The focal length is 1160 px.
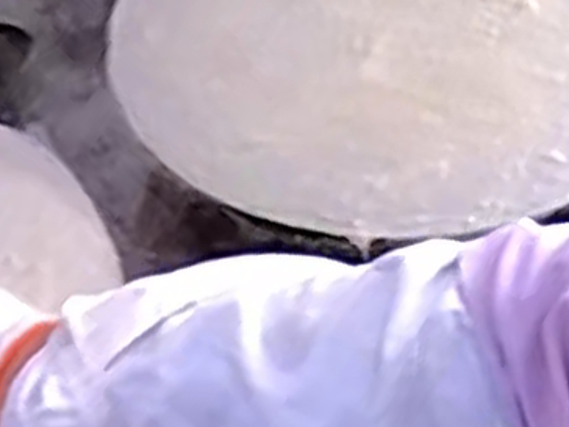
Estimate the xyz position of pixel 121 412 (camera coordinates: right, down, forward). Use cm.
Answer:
(-5.8, 7.1, 42.2)

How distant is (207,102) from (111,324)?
0.322 m

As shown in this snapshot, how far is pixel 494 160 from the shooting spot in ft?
2.250

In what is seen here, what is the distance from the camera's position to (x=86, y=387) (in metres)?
0.421

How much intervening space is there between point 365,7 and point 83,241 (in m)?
0.256

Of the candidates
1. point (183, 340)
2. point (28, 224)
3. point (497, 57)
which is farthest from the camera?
point (497, 57)

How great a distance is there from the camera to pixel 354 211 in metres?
0.676

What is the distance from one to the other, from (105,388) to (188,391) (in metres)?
0.031

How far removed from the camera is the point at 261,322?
1.381 feet

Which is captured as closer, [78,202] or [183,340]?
[183,340]

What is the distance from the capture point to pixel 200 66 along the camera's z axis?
0.755m

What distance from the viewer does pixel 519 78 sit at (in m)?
0.726

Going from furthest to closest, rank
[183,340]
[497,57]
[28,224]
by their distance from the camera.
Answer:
[497,57], [28,224], [183,340]

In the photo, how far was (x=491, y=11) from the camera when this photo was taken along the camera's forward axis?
77.0 cm

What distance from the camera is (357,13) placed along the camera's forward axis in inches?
30.59

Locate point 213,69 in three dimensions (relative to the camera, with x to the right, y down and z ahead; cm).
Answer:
(-4.5, -9.3, 75.1)

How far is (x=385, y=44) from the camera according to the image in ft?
2.485

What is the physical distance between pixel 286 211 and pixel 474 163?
11.6 centimetres

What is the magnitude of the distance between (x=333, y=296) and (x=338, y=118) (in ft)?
1.046

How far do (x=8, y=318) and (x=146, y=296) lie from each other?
8.0 cm

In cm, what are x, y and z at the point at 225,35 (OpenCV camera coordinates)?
(-3.8, -11.8, 77.0)

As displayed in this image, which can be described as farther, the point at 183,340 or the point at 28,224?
the point at 28,224

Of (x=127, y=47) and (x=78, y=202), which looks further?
(x=127, y=47)
